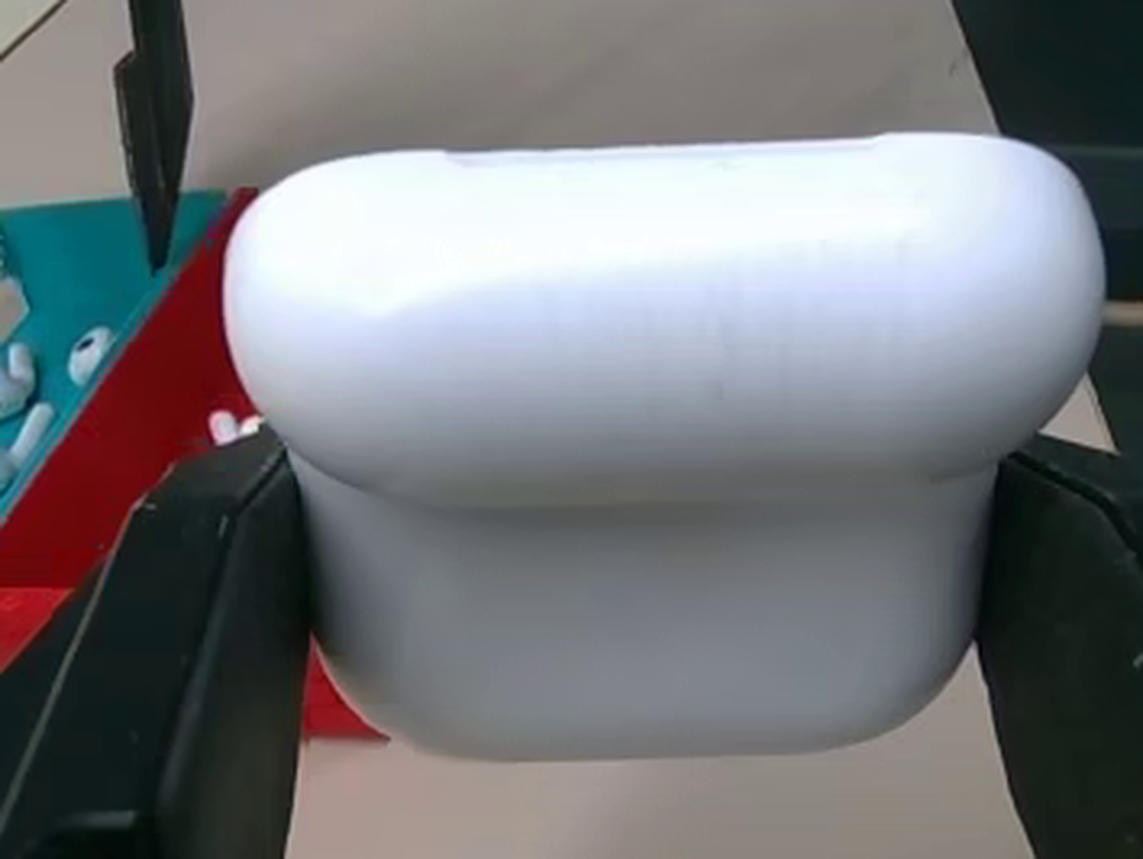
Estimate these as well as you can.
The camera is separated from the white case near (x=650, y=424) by 0.07 m.
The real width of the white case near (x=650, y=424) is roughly 0.04 m.
